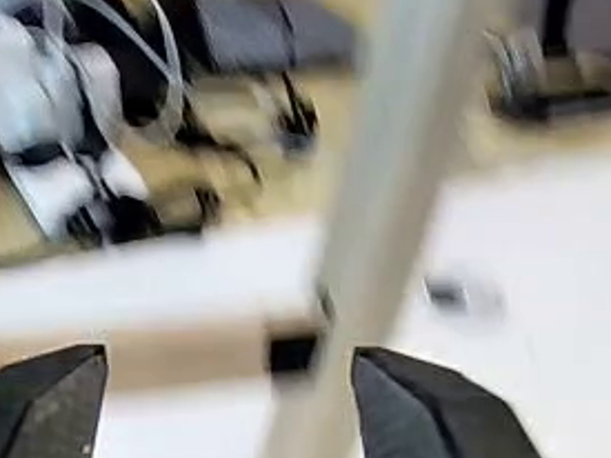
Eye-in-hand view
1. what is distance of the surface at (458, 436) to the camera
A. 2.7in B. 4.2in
A
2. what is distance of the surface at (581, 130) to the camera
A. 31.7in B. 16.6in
A
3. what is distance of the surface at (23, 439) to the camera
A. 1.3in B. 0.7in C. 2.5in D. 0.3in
C
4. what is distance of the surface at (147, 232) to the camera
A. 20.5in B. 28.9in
A
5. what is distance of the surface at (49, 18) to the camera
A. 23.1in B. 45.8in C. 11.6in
A
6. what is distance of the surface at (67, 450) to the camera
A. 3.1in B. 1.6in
A
